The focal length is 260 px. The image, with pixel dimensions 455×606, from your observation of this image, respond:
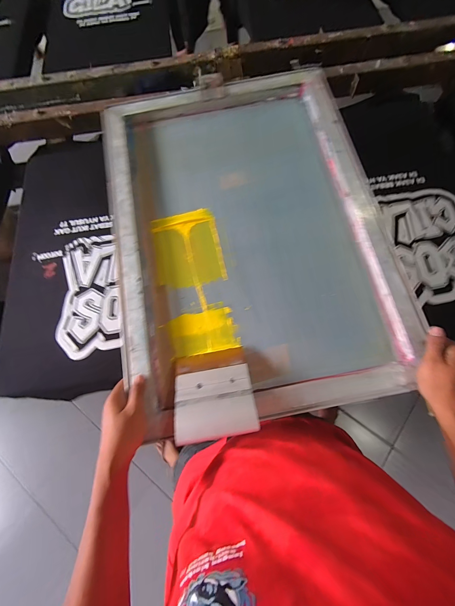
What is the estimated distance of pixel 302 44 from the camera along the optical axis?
0.717 meters

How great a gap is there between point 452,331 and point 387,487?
623 mm

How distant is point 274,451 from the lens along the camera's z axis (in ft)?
1.124

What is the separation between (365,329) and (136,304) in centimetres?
38.2

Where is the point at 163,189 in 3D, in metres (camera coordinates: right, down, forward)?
(-0.130, -0.228, 0.528)

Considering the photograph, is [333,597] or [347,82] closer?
[333,597]

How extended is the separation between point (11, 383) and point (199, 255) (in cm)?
45.6

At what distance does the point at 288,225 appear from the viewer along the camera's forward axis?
486 millimetres

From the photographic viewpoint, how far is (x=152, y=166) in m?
0.538

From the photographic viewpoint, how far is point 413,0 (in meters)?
0.921

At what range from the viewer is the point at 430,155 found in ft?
2.505

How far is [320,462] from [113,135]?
670 millimetres

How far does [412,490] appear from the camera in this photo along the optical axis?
3.874ft

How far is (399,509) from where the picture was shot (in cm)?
23.8

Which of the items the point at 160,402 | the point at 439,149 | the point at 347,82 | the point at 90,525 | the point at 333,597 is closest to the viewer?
the point at 333,597

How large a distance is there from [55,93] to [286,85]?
0.638 metres

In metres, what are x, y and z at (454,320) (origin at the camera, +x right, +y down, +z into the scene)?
(0.595, 0.047, 0.688)

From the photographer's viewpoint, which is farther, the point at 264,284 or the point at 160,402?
the point at 264,284

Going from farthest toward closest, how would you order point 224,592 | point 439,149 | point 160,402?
point 439,149 > point 160,402 > point 224,592

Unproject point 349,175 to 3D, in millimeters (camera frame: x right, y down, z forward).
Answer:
(229, -240, 493)

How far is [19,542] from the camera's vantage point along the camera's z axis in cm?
128.9

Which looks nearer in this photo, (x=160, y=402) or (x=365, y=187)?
(x=160, y=402)

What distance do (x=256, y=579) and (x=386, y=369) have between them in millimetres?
323
